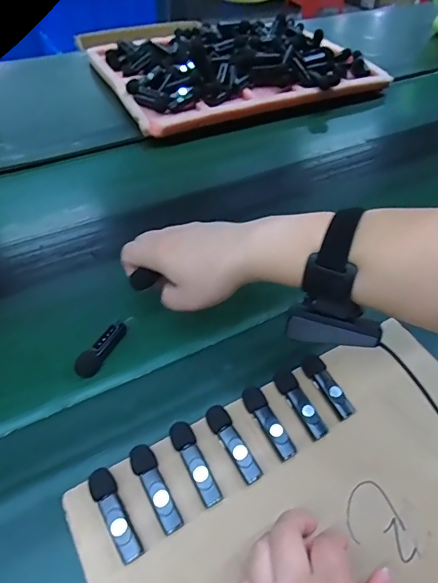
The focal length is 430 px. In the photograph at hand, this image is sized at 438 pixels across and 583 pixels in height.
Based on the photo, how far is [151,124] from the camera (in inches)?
26.01

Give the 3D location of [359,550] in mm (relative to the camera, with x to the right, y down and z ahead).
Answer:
(102, 188, 309)

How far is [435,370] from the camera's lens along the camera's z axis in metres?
0.394

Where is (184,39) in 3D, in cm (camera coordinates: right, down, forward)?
(-6.9, -50.7, 85.7)

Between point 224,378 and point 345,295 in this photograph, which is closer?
point 345,295

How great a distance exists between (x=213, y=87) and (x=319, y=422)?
614 mm

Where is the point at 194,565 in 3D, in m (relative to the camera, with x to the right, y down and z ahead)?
(-0.017, 0.190, 0.296)

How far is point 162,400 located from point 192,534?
11.0cm

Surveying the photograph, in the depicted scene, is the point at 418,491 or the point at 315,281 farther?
the point at 418,491

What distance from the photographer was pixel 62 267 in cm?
49.4

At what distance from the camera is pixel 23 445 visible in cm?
35.2

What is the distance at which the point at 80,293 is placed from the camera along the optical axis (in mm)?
470

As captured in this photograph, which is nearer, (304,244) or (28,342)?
(304,244)

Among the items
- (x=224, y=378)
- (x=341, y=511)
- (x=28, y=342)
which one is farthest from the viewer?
(x=28, y=342)

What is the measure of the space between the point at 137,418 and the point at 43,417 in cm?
8.3

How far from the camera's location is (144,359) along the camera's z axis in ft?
1.353

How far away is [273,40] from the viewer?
808 millimetres

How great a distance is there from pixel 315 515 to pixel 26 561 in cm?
20.9

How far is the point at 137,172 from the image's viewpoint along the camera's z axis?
2.174ft

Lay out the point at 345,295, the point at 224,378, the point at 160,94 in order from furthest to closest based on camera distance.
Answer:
the point at 160,94 > the point at 224,378 > the point at 345,295

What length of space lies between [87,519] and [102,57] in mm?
807

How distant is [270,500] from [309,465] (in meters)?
0.044

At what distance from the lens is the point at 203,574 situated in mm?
293
